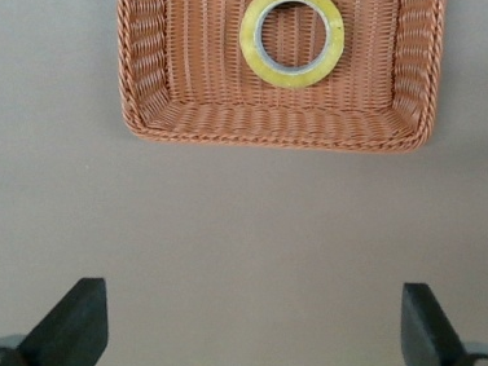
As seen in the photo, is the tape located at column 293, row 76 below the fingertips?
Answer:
no
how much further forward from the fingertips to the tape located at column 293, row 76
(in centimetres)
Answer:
40.0 centimeters
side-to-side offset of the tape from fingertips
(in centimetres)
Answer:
right 1.6 centimeters
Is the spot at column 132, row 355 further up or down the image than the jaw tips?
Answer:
down
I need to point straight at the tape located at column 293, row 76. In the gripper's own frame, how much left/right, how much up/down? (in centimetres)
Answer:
right 1.6 centimeters; up 7.6 centimeters
